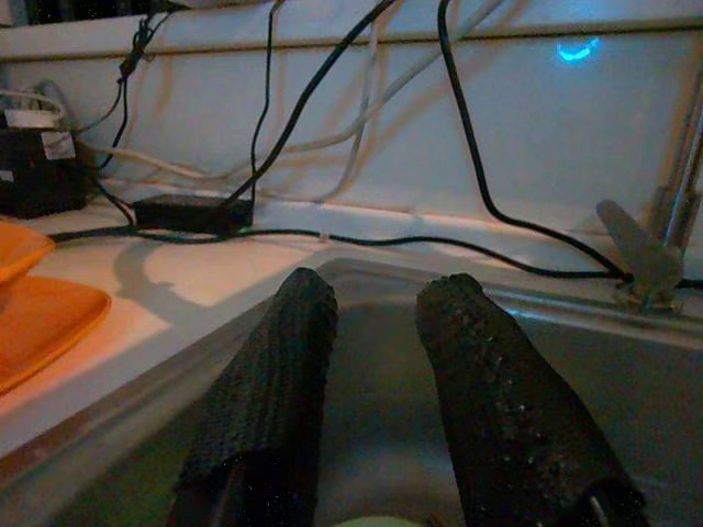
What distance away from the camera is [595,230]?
0.370 m

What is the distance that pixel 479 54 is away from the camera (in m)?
0.364

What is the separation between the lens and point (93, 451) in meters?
0.193

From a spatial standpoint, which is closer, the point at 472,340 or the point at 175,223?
the point at 472,340

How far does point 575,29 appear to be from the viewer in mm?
335

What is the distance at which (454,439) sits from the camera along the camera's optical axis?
0.244 feet

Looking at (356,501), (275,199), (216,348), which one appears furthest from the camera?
(275,199)

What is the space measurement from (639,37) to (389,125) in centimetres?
20.3

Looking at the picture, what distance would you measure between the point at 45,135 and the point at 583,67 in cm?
61.1

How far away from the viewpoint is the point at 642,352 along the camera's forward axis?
0.304 meters

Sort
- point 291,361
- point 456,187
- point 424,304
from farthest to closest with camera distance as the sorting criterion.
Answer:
point 456,187
point 424,304
point 291,361

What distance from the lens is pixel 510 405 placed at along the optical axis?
0.062 metres

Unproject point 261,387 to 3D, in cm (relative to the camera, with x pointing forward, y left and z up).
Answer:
(6.4, 1.3, -1.8)

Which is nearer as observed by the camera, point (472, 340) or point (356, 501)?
point (472, 340)

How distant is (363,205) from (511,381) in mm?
405

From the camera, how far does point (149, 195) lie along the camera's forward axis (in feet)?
1.893

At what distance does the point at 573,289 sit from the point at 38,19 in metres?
0.805

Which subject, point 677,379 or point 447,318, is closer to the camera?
point 447,318

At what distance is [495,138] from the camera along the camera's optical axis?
0.379m

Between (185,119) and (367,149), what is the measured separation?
239mm

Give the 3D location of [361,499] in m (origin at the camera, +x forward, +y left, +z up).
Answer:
(0.352, -0.009, -0.192)

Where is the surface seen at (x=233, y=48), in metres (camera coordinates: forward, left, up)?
(0.466, 0.124, 0.224)

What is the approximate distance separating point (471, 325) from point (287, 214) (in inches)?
17.09
